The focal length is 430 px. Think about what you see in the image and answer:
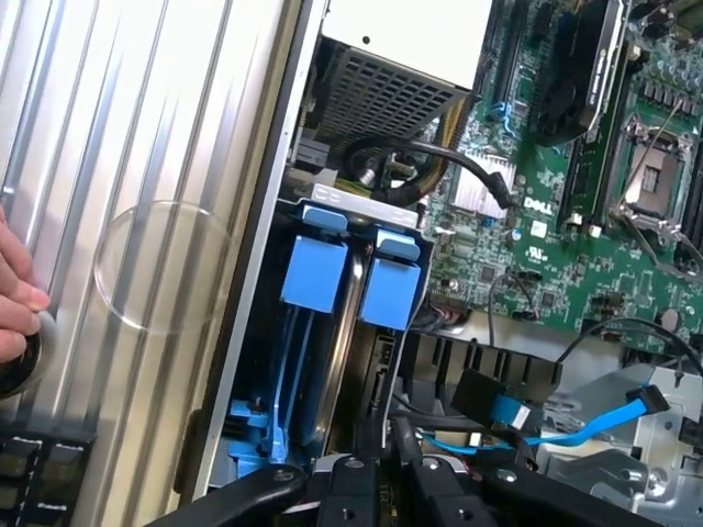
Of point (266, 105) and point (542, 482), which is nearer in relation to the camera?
point (542, 482)

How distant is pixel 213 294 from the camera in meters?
0.315

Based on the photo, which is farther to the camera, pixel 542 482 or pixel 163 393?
pixel 163 393

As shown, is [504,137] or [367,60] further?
[504,137]

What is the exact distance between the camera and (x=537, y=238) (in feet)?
1.146

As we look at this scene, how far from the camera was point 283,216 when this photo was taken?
0.172 metres

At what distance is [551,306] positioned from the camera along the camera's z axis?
355 mm

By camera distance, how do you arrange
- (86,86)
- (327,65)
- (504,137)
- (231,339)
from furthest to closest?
(504,137) → (86,86) → (327,65) → (231,339)

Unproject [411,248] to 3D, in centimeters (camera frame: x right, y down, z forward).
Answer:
(2.4, -0.8, 17.0)

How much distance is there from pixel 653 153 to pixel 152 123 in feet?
1.339

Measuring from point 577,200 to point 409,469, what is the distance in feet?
0.986

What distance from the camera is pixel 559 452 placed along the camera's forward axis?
26.3cm

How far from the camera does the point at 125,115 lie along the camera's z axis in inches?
11.81

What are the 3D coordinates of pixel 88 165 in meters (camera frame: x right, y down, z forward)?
(-0.181, -0.071, 0.295)

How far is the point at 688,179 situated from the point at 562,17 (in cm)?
18.7

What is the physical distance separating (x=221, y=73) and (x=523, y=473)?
0.317 meters

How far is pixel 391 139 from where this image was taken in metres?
0.237

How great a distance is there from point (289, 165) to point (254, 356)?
92 mm

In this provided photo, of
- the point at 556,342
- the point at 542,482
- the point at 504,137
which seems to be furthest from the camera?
the point at 556,342

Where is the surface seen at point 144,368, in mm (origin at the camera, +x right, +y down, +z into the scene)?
(-146, 71, 305)

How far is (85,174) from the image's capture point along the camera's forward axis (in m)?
0.295

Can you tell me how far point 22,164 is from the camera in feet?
0.938

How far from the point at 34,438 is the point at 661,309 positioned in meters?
0.495
